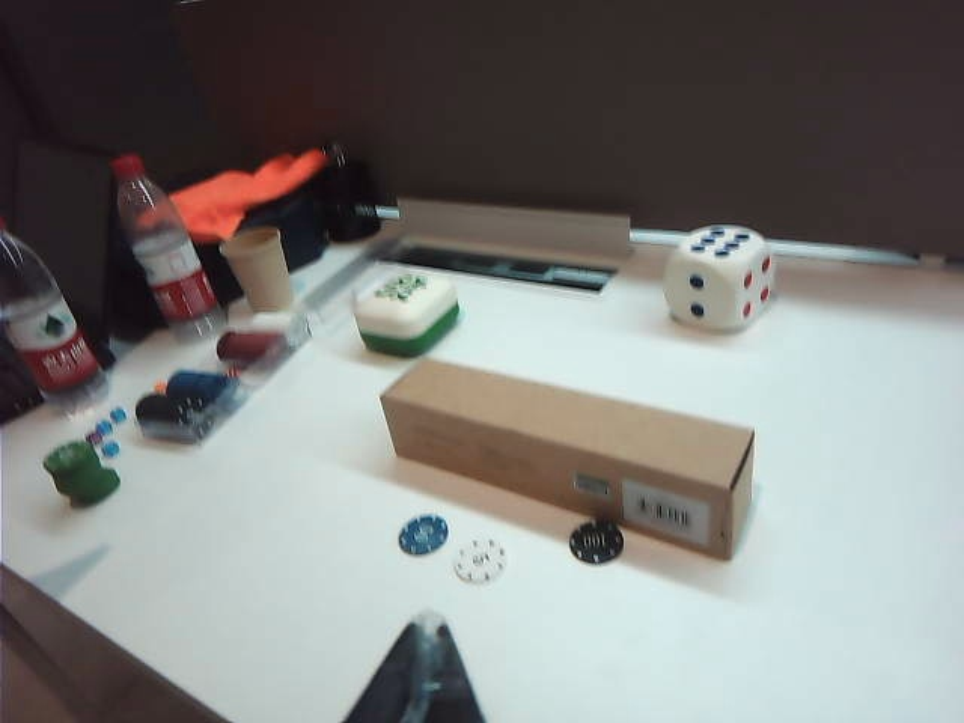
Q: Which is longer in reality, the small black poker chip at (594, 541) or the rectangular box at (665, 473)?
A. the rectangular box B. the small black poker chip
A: A.
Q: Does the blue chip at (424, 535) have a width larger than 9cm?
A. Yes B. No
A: B.
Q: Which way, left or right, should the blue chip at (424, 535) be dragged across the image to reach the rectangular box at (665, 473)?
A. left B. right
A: B.
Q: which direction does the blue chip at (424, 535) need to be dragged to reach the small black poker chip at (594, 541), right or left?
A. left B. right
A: B.
